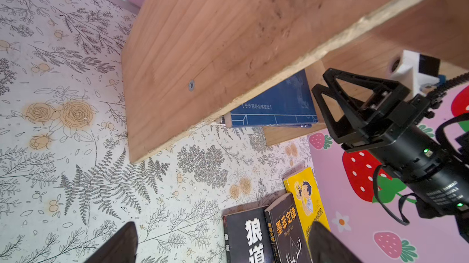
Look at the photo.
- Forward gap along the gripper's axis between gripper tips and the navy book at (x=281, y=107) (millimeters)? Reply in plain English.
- The fingertips would come level with the navy book at (x=281, y=107) after a forward move of 169 mm.
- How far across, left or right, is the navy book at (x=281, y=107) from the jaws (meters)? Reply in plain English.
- The side offset from the fingertips to the navy book at (x=281, y=107) works out to 0.073 m right.
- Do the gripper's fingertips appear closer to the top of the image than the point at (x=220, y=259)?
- Yes.
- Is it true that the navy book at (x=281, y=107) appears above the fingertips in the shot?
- Yes.
